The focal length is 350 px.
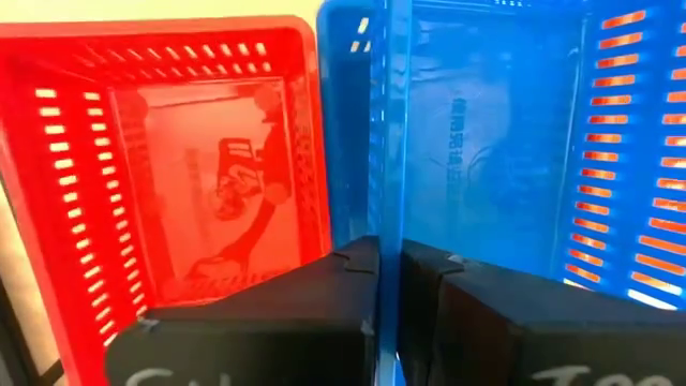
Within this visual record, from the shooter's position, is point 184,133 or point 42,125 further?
point 184,133

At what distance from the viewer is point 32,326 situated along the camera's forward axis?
23.9cm

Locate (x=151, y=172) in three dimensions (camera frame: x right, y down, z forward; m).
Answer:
(-0.126, -0.015, 0.224)

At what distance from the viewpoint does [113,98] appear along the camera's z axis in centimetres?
21.4

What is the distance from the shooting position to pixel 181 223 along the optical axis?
233 mm

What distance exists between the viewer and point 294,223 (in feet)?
0.797

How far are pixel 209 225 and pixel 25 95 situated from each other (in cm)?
11.6

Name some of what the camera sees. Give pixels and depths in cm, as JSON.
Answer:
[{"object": "red basket", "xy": [204, 161], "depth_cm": 22.6}]

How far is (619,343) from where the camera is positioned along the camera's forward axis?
0.037 metres

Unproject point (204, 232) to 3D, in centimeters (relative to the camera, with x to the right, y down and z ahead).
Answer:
(-9.7, 2.5, 23.6)

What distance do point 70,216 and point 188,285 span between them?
9.0cm

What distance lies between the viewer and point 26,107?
15.9 centimetres

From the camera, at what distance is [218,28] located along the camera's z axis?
150 millimetres

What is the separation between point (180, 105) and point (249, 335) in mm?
219

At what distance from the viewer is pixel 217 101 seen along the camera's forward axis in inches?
8.63

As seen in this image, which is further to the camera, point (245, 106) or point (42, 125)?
point (245, 106)

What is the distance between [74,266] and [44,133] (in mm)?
67
